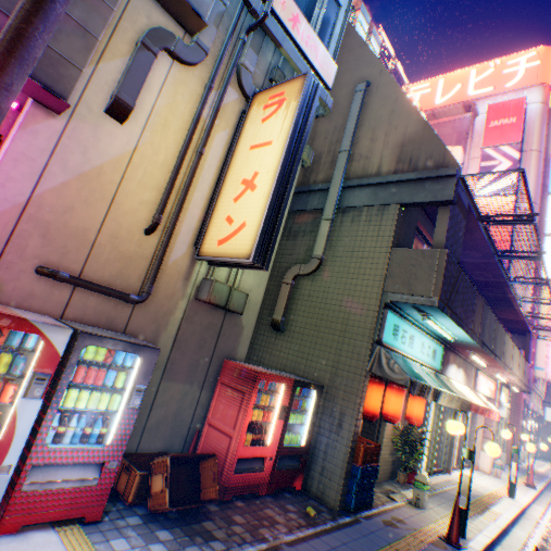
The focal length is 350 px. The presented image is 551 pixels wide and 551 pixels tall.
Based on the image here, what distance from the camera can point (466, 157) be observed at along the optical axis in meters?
28.1

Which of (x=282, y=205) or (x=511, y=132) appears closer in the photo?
(x=282, y=205)

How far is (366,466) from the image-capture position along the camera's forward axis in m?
7.45

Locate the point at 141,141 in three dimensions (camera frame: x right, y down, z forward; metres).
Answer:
(-2.07, -2.08, 5.18)

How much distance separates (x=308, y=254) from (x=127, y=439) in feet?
20.5

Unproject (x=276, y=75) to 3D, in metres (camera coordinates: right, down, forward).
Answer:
(0.02, -4.22, 7.06)

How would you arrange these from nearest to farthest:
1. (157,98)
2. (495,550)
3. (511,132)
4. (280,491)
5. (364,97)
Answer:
(157,98)
(280,491)
(495,550)
(364,97)
(511,132)

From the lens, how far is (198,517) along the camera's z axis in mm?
5141

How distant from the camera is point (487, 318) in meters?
10.6

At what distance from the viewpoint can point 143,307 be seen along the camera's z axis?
215 inches

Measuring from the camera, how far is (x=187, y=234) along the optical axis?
595cm

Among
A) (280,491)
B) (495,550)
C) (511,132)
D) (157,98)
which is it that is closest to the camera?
(157,98)

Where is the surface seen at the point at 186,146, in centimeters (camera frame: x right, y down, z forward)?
(-147, -214, 554)

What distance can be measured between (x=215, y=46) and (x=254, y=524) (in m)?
7.96

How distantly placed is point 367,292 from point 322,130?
5.68 m

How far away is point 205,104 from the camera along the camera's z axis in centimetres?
576

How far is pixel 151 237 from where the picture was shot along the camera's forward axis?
215 inches

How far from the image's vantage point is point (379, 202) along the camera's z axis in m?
8.54

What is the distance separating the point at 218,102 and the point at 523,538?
12705 millimetres

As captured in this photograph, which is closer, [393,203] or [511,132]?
[393,203]

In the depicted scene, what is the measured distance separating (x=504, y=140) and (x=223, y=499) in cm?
3249

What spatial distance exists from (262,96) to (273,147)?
1.46m

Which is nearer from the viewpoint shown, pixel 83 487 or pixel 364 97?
pixel 83 487
